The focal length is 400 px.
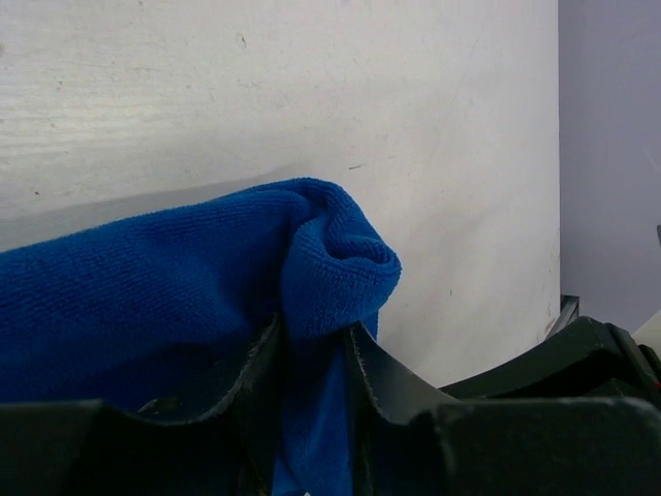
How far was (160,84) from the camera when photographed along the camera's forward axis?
0.133 meters

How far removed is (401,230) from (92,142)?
0.171m

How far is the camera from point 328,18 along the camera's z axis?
188mm

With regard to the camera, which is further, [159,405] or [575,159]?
[575,159]

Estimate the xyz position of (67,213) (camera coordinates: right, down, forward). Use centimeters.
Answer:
(-7.9, -1.1, 11.6)

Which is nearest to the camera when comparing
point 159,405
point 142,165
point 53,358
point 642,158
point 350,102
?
point 159,405

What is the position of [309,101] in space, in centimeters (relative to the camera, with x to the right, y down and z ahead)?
(-1.3, -6.8, 18.3)

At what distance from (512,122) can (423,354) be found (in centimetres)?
23.7

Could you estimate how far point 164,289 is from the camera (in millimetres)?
116

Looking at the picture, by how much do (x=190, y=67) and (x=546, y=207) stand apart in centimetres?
44.8

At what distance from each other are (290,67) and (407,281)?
144 millimetres

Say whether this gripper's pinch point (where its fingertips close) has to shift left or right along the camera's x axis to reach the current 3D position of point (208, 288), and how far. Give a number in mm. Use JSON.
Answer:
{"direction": "left", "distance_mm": 33}

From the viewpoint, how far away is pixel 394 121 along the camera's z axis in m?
0.233

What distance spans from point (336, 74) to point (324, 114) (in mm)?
22

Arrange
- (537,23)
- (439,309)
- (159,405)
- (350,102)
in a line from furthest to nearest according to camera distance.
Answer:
(537,23)
(439,309)
(350,102)
(159,405)

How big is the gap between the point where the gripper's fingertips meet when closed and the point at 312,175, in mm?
72

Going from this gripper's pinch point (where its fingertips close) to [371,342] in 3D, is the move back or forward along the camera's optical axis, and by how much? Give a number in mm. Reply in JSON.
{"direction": "back", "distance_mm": 38}

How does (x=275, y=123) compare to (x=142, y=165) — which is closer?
(x=142, y=165)

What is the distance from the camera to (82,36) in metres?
0.116

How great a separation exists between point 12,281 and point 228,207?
6.0cm

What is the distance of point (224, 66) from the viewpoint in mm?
150

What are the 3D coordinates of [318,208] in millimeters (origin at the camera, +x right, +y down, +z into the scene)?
(-7, -16, 148)

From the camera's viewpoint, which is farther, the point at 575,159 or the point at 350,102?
the point at 575,159

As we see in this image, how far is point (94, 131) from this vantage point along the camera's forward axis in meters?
0.120

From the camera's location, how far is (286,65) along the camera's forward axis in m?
0.172

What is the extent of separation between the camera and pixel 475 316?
0.340 m

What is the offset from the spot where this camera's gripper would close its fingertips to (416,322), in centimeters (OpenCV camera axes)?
(6.1, 2.3, 12.1)
